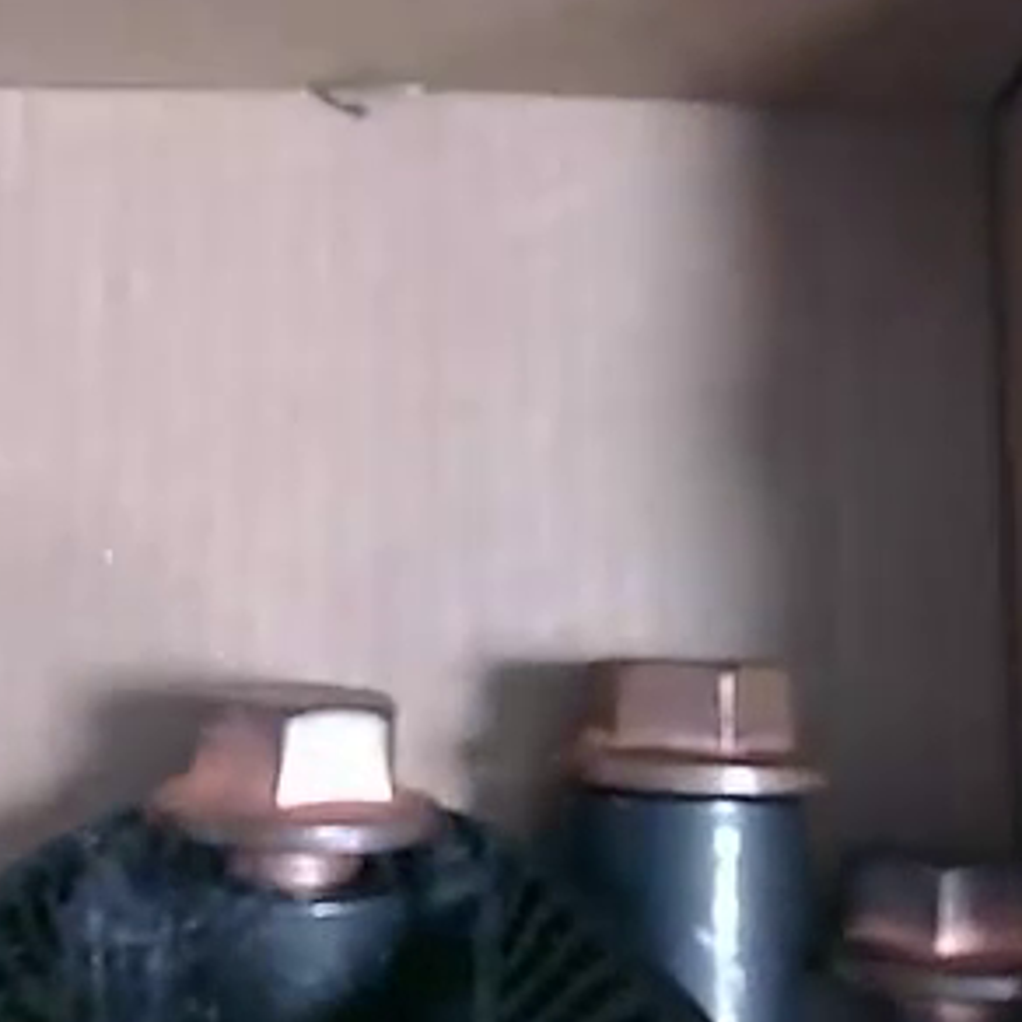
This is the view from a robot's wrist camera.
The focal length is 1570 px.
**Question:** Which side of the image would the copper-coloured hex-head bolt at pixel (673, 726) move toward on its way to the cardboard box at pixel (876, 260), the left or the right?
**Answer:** right

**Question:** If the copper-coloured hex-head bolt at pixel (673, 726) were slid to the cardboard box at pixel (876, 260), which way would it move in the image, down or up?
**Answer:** up

